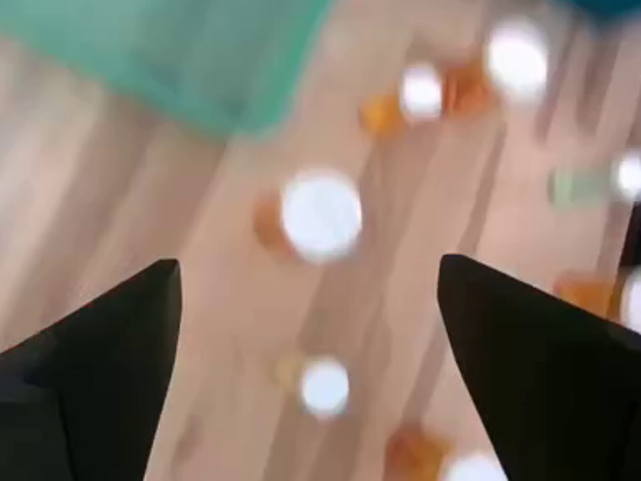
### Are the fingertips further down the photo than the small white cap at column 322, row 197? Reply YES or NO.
YES

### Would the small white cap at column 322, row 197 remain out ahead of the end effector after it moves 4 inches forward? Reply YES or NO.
YES

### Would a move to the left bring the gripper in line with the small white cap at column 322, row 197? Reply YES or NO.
NO

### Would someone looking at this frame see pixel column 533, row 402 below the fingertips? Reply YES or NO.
YES

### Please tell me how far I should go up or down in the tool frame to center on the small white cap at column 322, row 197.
1.8 inches down

